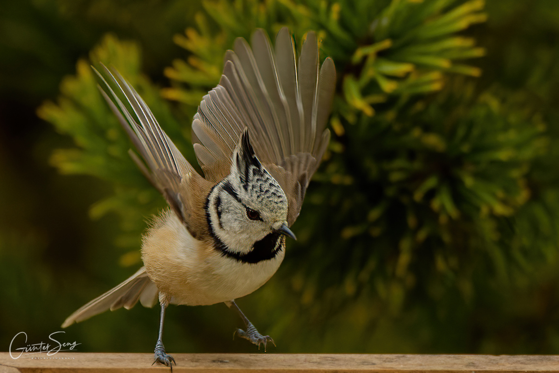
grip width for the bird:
7.2 cm
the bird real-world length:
11.3 cm
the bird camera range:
26.0 cm
